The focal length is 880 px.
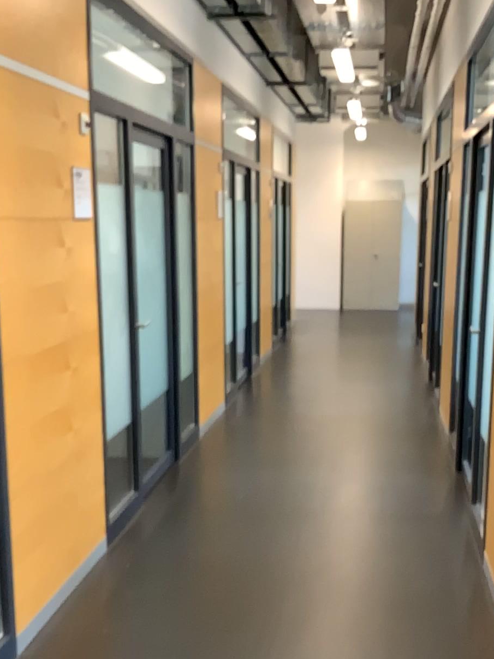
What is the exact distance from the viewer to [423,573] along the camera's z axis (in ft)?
12.7

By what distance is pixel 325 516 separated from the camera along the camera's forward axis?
4.63 meters

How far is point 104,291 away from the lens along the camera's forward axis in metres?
4.39

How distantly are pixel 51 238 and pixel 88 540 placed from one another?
4.50 ft

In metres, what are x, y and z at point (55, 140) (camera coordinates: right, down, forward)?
(-0.75, -0.74, 3.54)

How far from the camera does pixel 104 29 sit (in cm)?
462

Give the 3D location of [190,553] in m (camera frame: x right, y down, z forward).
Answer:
(-0.27, 1.06, 4.13)

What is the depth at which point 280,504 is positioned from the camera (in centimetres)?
482

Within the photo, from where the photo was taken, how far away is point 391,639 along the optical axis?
324 cm

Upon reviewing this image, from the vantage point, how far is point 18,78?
3205 mm

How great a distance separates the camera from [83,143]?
379cm

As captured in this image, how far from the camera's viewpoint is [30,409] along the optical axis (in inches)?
132

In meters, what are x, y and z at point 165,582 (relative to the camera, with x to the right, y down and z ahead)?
(-0.35, 1.10, 3.81)
